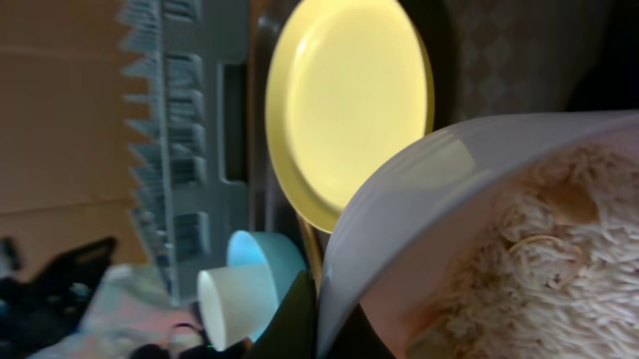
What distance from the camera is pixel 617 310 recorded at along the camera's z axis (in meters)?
0.113

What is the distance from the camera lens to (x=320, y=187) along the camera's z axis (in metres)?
0.283

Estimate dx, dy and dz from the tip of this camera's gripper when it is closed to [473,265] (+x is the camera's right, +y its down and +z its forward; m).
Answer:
(0.063, 0.000, 0.034)

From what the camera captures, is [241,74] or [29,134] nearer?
[241,74]

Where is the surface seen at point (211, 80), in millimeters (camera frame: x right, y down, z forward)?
(-124, -115, 380)

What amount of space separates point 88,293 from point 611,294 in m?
0.464

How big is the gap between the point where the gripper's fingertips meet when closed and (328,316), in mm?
30

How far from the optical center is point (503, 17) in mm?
153

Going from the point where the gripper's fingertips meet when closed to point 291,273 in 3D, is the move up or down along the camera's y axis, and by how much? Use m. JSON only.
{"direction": "down", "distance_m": 0.055}

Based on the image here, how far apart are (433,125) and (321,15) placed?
12.1 cm

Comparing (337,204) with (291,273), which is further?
(291,273)

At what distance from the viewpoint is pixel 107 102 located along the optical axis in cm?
88.5

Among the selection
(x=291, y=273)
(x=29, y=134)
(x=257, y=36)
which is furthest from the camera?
(x=29, y=134)

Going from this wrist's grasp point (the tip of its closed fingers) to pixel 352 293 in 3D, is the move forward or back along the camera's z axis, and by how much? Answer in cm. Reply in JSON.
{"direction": "back", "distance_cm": 3.0}

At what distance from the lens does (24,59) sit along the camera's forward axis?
0.787 metres

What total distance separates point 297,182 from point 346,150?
0.071m

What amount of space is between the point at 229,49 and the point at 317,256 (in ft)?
0.860

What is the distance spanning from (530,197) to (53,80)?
1063 millimetres

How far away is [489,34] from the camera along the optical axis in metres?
0.160

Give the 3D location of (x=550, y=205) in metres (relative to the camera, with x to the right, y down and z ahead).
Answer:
(0.085, 0.010, 0.116)

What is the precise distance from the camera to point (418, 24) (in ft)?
0.628

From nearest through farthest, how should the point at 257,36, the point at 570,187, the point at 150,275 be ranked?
the point at 570,187
the point at 257,36
the point at 150,275

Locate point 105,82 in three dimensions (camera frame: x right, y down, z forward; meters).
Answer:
(-0.577, -0.262, 0.877)

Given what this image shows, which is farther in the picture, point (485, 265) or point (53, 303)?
point (53, 303)

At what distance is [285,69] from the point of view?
290mm

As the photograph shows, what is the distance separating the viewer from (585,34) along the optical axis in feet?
0.426

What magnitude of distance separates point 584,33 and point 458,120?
0.063 meters
